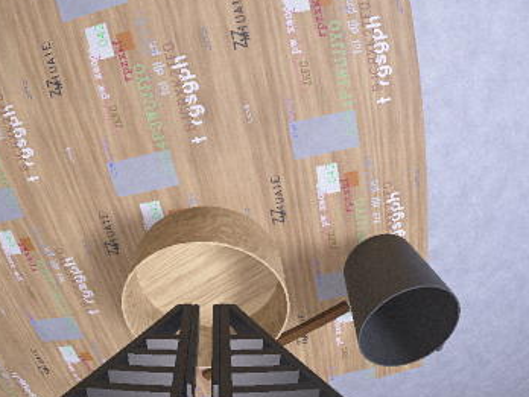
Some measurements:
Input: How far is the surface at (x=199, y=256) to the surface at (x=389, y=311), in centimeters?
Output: 20.8
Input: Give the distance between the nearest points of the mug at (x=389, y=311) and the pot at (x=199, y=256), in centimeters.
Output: 5.9
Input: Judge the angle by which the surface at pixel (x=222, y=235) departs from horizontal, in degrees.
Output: 90
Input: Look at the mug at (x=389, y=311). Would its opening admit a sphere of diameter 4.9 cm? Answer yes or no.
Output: yes
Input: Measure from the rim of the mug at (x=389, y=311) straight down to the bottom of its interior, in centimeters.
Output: 9.4
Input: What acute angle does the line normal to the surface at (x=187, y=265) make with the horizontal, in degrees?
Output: 90
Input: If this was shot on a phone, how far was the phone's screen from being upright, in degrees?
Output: 63
